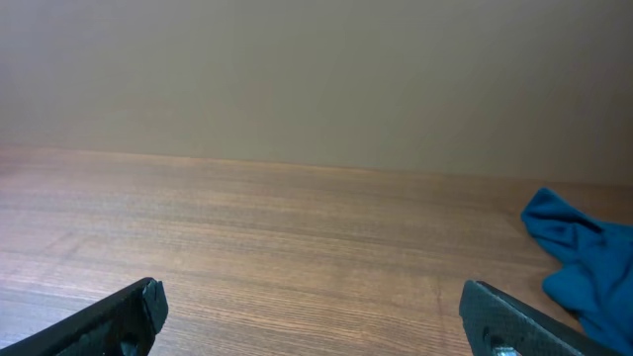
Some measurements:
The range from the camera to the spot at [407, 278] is 362 millimetres.
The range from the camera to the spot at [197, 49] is 574 millimetres.
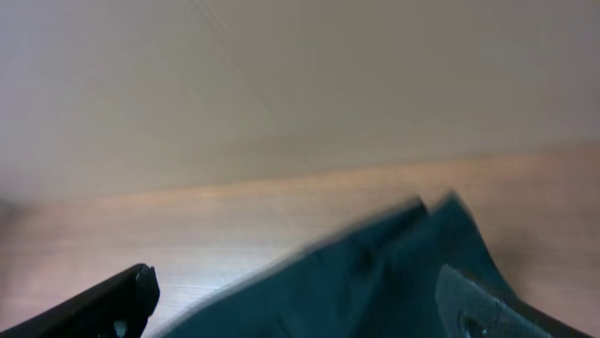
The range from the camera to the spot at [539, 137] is 259 millimetres.
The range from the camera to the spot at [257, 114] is 299 millimetres.
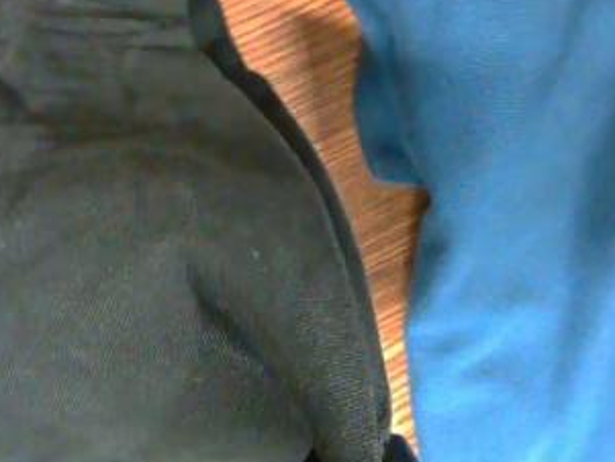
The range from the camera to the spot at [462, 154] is 225 millimetres.
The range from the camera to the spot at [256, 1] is 255 millimetres.
